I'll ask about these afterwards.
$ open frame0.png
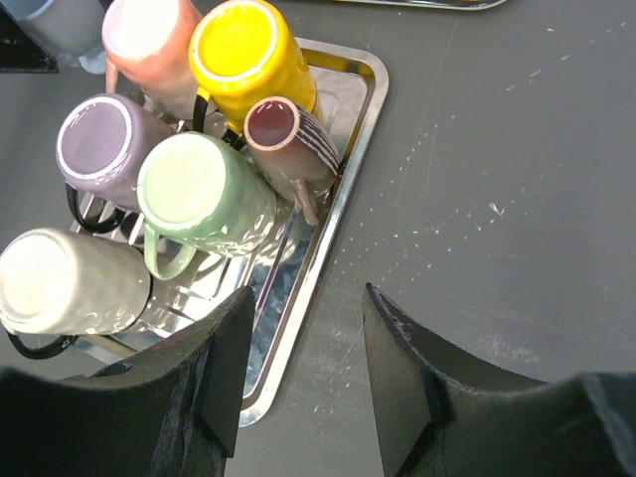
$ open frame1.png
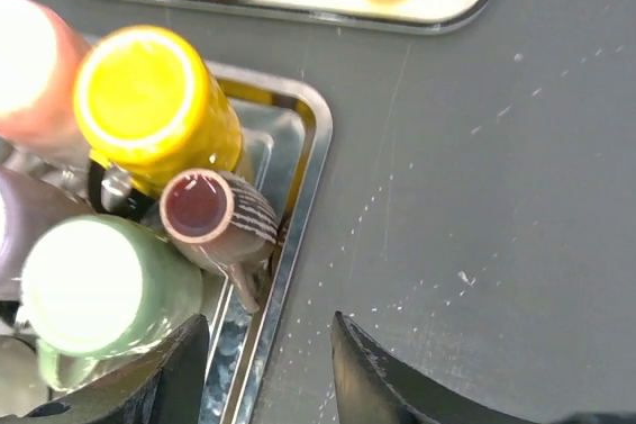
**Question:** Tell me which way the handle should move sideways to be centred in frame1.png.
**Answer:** right

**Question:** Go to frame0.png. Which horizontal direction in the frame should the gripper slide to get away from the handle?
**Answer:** right

